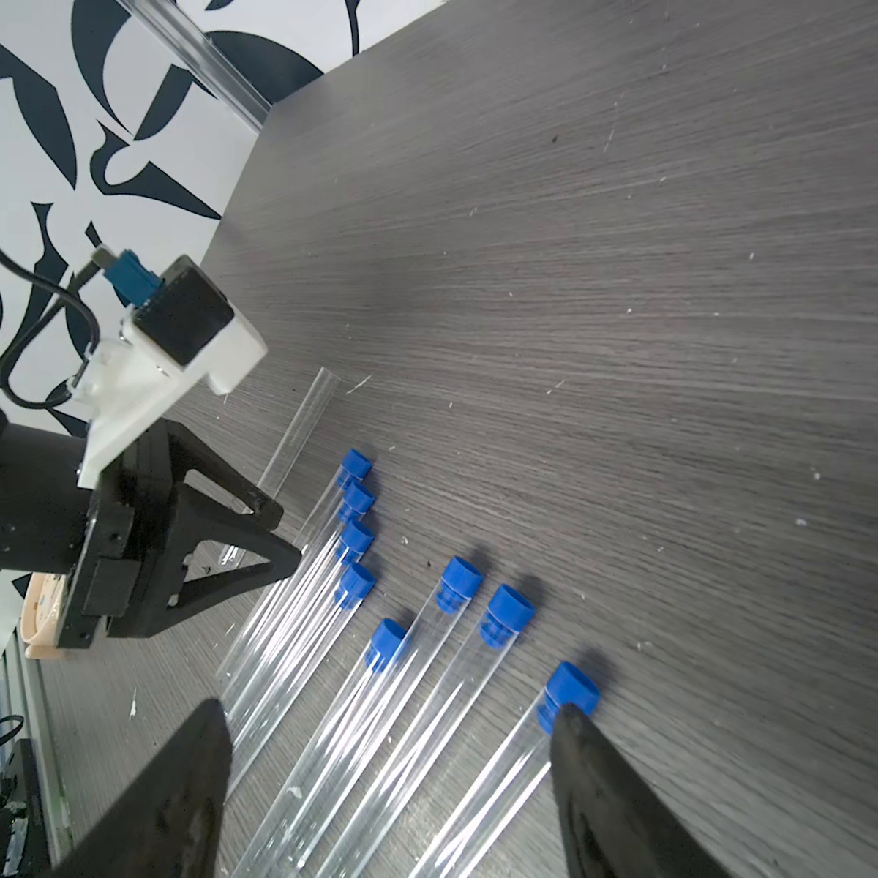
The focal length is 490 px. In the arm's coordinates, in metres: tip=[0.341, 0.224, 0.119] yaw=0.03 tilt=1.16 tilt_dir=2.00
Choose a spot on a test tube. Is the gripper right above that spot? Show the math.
Test tube: at (509, 778)
Where the gripper would land: (618, 741)
Offset right in the image ≈ -0.042 m
Offset up in the image ≈ -0.011 m
Image right, in the arm's axes = (cos(yaw), sin(yaw)) = (cos(0.03), sin(0.03)) = (1.000, 0.030)
Image up, in the arm's axes = (-sin(yaw), cos(yaw)) = (-0.030, 1.000)
Move = offset right * image right + offset up * image up = -0.042 * (1.000, 0.030) + (-0.011) * (-0.030, 1.000) = (-0.042, -0.012) m
Goal = tip + move = (0.341, 0.224) + (-0.042, -0.012) = (0.299, 0.212) m
Distance to move = sqrt((-0.042)^2 + (-0.012)^2) = 0.044 m
Lined up (within 0.02 m)? 0.044 >= 0.02, so no
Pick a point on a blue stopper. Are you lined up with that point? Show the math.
Blue stopper: at (509, 611)
Where the gripper would land: (618, 741)
Offset right in the image ≈ -0.028 m
Offset up in the image ≈ 0.041 m
Image right, in the arm's axes = (cos(yaw), sin(yaw)) = (cos(0.03), sin(0.03)) = (1.000, 0.030)
Image up, in the arm's axes = (-sin(yaw), cos(yaw)) = (-0.030, 1.000)
Move = offset right * image right + offset up * image up = -0.028 * (1.000, 0.030) + 0.041 * (-0.030, 1.000) = (-0.029, 0.040) m
Goal = tip + move = (0.341, 0.224) + (-0.029, 0.040) = (0.312, 0.264) m
Distance to move = sqrt((-0.029)^2 + 0.040^2) = 0.049 m
Lined up (within 0.02 m)? 0.049 >= 0.02, so no
